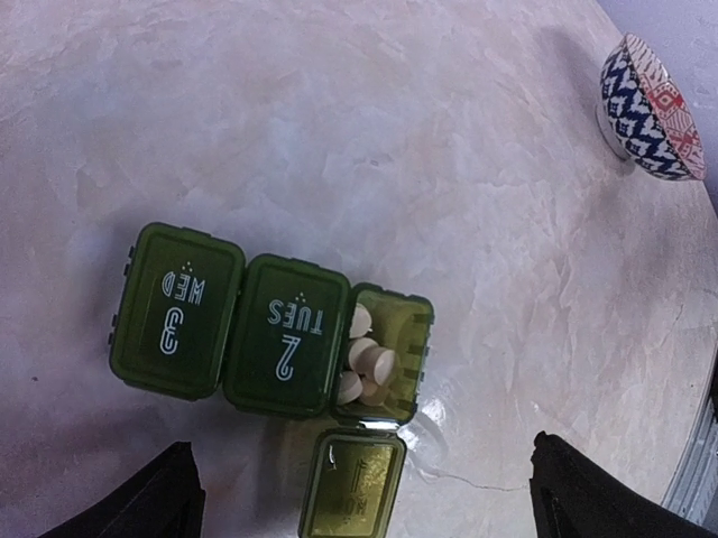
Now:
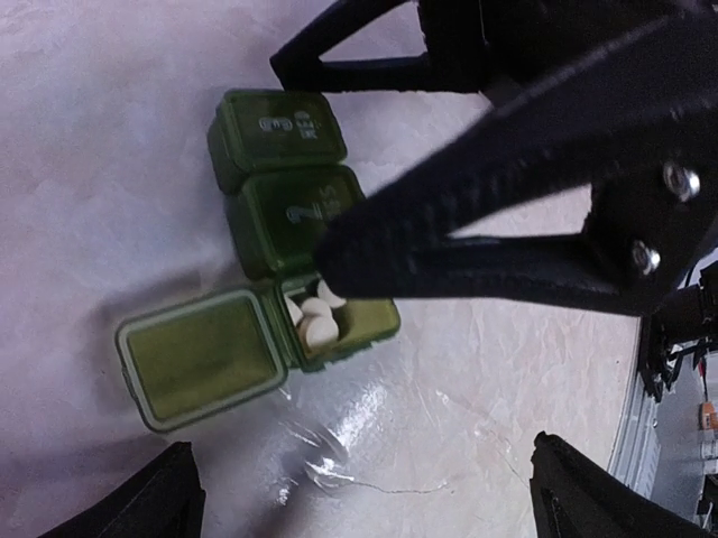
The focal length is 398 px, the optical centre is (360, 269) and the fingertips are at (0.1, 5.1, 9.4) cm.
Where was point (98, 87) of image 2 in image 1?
[239, 102]
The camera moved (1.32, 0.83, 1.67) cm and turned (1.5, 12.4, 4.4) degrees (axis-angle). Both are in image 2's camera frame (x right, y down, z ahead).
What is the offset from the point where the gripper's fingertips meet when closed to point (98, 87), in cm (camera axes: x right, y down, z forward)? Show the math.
Same point in image 1: (239, 102)
Lens distortion: too large to triangulate
Estimated depth: about 10.6 cm
Right of the camera: about -9.0 cm
Down from the camera: about -6.3 cm
From the fingertips = (right, down, depth) - fingertips = (-9.0, -6.3, 10.6) - (0.1, 5.1, 9.4) = (-9.1, -11.4, 1.2) cm
Between the fingers? no
